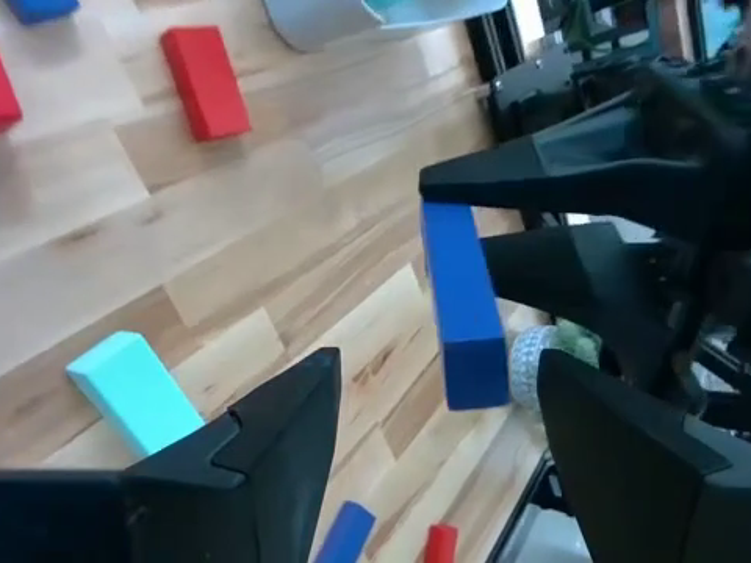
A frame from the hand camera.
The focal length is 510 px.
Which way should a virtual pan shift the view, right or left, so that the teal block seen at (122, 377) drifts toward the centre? left
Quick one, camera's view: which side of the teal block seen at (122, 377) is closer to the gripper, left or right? right
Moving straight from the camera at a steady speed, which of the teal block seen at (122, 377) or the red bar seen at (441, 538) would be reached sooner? the teal block
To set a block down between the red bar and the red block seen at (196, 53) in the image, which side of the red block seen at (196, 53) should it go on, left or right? right
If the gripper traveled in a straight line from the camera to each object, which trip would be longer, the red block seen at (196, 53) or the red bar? the red bar
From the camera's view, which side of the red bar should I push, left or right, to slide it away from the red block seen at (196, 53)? left
